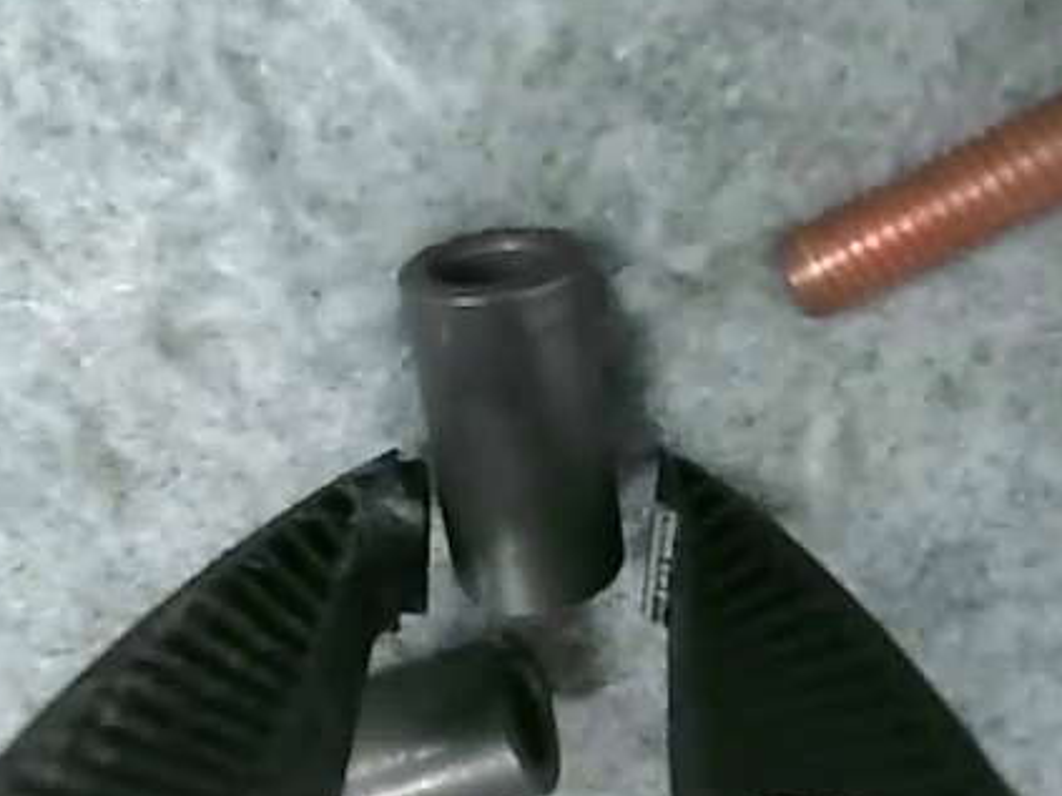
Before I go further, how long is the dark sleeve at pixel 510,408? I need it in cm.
4.0 centimetres
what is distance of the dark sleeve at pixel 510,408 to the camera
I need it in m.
0.108 metres
